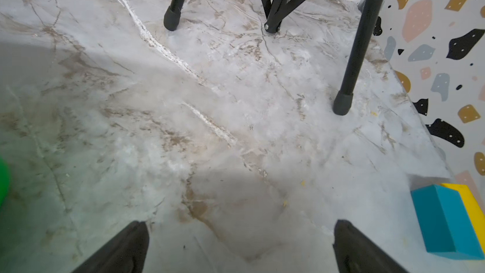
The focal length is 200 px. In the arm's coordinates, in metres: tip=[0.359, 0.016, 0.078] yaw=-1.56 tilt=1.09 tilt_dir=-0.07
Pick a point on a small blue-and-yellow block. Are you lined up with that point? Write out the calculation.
Small blue-and-yellow block: pixel (446, 225)
Where the gripper would land, going straight down: (227, 243)
Error right in the picture ≈ 0.177 m
Error up in the picture ≈ 0.014 m
Picture right, in the arm's axes = (cos(yaw), sin(yaw)) = (cos(-1.56), sin(-1.56)) = (0.011, -1.000)
Picture up, in the arm's axes = (-sin(yaw), cos(yaw)) = (1.000, 0.011)
Move = error right × picture right + error up × picture up = 0.177 × (0.011, -1.000) + 0.014 × (1.000, 0.011) = (0.016, -0.177) m
New position = tip + move = (0.359, 0.016) + (0.016, -0.177) = (0.375, -0.161) m
Distance to move = √(0.016² + (-0.177)²) = 0.178 m
Lined up (within 0.02 m)? 0.178 ≥ 0.02, so no
